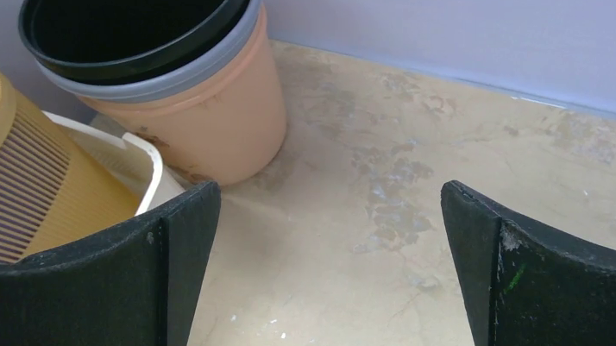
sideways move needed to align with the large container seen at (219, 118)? 12.8 cm left.
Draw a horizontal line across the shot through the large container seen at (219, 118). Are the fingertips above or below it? Below.
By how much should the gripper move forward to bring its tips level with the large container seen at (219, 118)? 21.1 cm.
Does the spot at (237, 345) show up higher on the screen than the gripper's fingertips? No.
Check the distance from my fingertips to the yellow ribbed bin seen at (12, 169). 32.7 cm.
